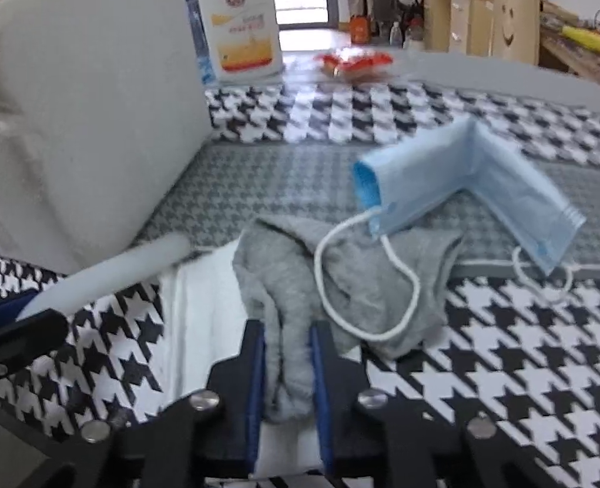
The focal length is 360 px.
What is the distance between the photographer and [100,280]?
0.490ft

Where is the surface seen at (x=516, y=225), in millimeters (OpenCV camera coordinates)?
(121, -10, 175)

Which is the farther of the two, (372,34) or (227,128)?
(372,34)

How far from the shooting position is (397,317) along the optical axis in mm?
143

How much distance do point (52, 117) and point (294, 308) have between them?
0.136 meters

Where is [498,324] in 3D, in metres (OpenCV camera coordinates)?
(0.094, 0.038, 0.148)

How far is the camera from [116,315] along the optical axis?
17.0 centimetres

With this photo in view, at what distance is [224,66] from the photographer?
14.00 inches

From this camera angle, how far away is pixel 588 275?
0.520 ft

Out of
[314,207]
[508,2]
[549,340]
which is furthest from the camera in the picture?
[508,2]

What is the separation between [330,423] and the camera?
74mm

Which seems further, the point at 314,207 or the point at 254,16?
the point at 254,16

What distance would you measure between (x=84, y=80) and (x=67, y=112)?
0.064 feet

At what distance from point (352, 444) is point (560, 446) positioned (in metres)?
0.112

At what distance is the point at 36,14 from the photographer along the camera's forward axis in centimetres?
10.0

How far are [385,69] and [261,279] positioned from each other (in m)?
0.320

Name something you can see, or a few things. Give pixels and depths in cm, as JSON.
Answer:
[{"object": "blue face mask", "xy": [462, 166], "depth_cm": 18.6}, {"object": "red packet", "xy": [353, 62], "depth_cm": 33.0}, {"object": "lotion pump bottle", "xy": [238, 20], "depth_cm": 31.7}, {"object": "grey sock", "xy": [368, 272], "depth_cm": 15.4}, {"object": "folded white cloth", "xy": [198, 326], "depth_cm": 16.1}]

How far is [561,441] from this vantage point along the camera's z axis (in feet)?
0.342
